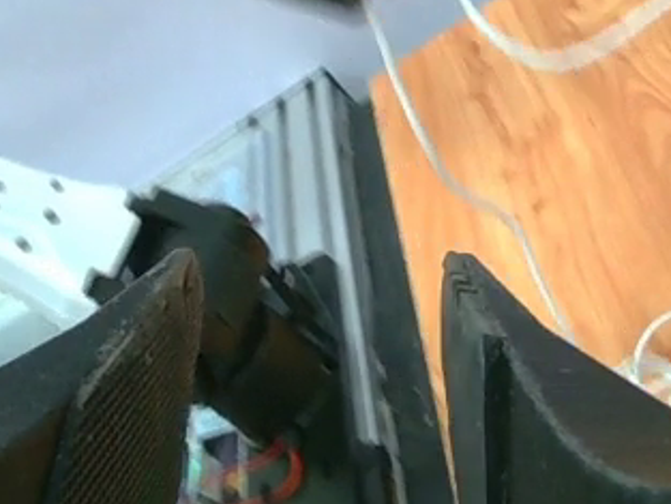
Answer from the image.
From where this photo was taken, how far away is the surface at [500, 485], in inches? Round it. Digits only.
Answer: 4
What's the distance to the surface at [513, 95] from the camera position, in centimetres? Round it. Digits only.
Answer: 58
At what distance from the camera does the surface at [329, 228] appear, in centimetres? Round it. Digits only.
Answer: 62
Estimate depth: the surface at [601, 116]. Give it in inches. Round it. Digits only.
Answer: 21
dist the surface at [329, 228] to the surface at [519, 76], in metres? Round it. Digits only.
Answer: 0.16
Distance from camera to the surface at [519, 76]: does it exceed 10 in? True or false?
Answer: True
